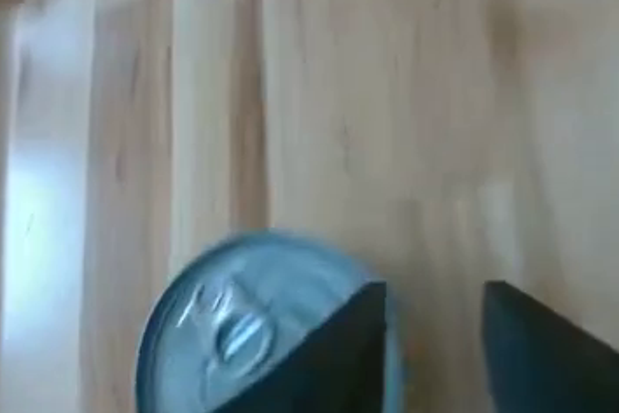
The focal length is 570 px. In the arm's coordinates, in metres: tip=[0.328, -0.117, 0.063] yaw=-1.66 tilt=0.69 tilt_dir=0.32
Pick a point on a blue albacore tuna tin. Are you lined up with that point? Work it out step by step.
Blue albacore tuna tin: pixel (268, 284)
Where the gripper would land if lowered vertically: (496, 333)
Gap right in the picture ≈ -0.061 m
Gap up in the picture ≈ 0.014 m
Picture right, in the arm's axes = (cos(yaw), sin(yaw)) = (cos(-1.66), sin(-1.66)) = (-0.089, -0.996)
Picture up, in the arm's axes = (-sin(yaw), cos(yaw)) = (0.996, -0.089)
Move = gap right × picture right + gap up × picture up = -0.061 × (-0.089, -0.996) + 0.014 × (0.996, -0.089) = (0.019, 0.060) m
Goal = tip + move = (0.328, -0.117) + (0.019, 0.060) = (0.347, -0.057) m
Length of the move = √(0.019² + 0.060²) = 0.063 m
Lined up (within 0.02 m)? 0.063 ≥ 0.02, so no
